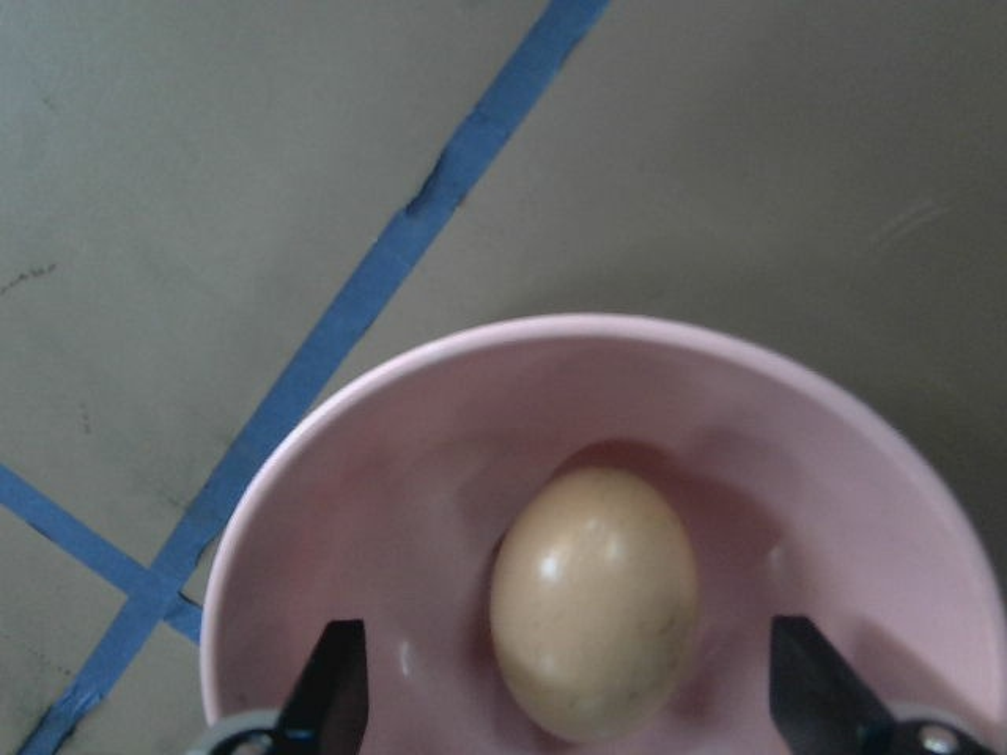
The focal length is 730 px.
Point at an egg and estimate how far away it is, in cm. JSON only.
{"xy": [592, 589], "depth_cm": 14.2}
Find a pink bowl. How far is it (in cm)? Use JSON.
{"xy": [375, 518], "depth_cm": 15.9}
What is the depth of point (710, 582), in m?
0.165
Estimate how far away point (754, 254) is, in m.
0.156
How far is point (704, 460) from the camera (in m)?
0.153
